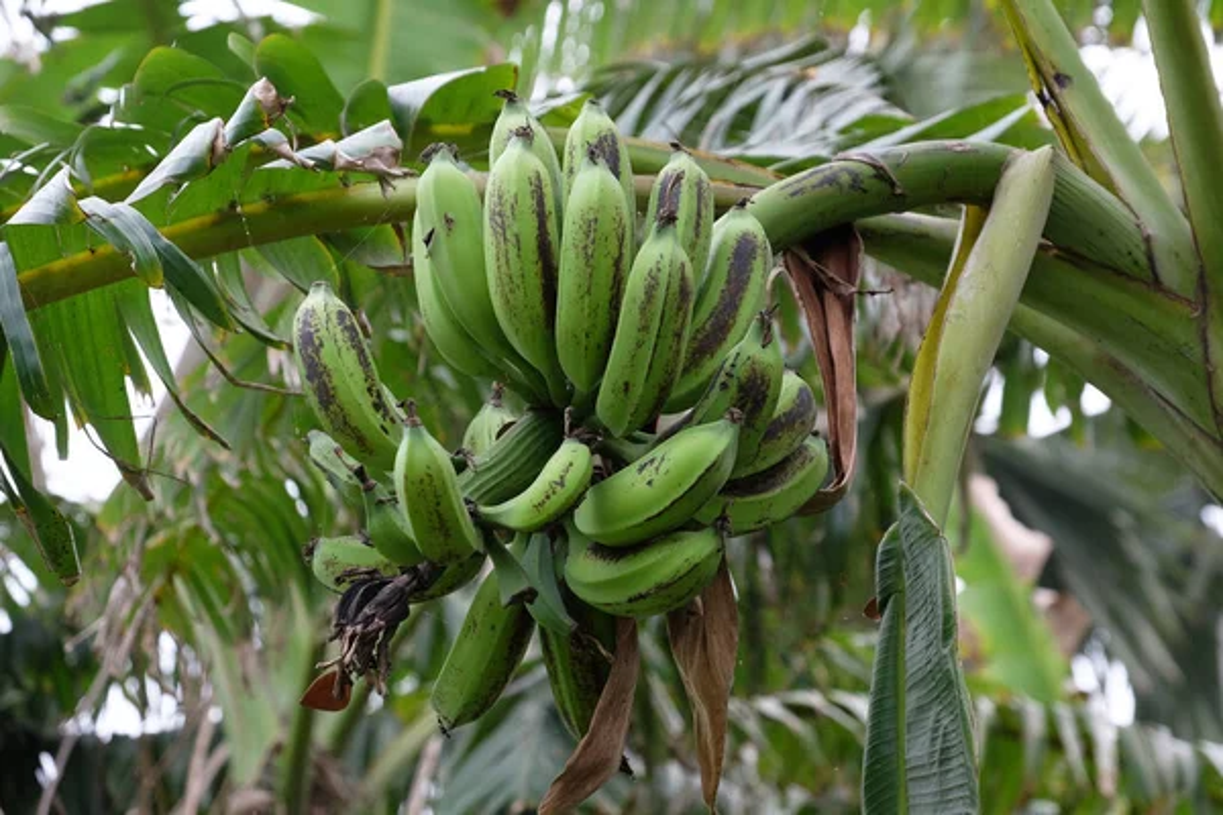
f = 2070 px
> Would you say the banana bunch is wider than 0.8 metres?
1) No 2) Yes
1
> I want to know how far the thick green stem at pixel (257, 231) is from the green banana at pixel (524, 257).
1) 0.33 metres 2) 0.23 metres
1
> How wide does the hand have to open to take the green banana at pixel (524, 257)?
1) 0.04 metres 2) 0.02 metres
1
